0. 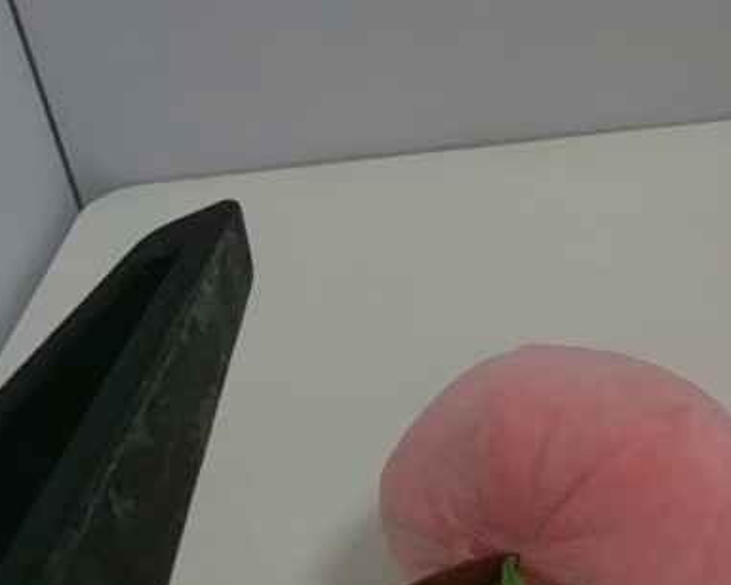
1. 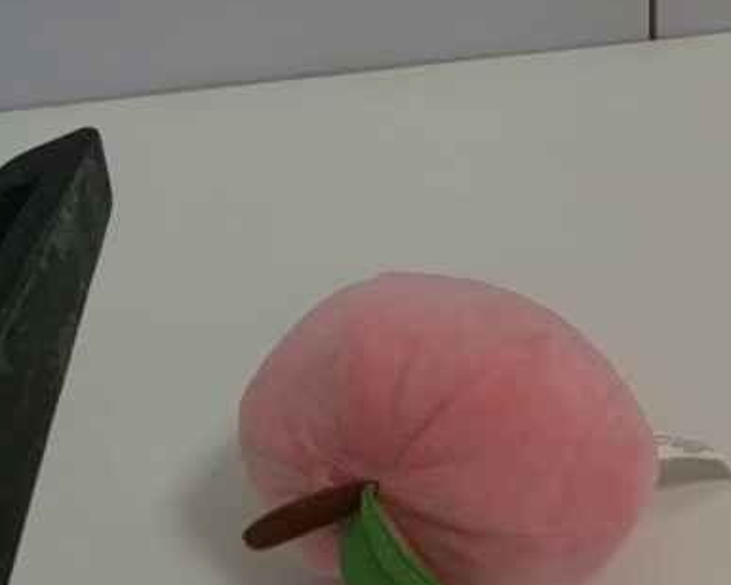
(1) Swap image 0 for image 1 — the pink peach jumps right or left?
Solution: left
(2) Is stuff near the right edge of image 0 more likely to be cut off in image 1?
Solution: no
